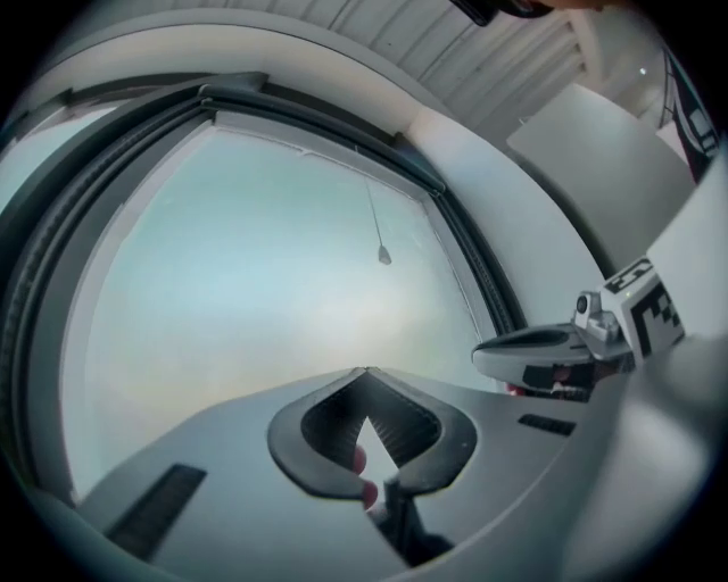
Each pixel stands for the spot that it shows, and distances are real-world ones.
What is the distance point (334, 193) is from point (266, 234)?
0.213m

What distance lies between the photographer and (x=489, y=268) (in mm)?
436

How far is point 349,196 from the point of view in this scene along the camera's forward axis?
1.299 feet

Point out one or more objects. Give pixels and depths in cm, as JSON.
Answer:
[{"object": "small toggle", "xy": [385, 256], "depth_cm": 35.0}]

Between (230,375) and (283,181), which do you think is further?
(283,181)

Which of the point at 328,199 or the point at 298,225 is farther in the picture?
the point at 328,199

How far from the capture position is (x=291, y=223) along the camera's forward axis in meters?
0.266

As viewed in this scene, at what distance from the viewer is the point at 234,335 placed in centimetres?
15.5

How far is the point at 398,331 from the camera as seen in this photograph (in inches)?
10.82

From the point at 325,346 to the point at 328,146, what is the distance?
20.49 inches

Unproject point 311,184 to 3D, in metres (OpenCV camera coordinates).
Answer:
(-0.121, -0.234, 0.342)

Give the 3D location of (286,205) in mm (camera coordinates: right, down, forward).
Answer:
(-143, -152, 278)

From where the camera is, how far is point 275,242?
234 millimetres

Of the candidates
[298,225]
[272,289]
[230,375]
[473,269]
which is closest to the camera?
[230,375]

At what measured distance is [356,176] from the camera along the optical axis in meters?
0.474

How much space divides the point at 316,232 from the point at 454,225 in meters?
0.459

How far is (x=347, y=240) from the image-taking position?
0.315m

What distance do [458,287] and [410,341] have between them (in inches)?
11.64
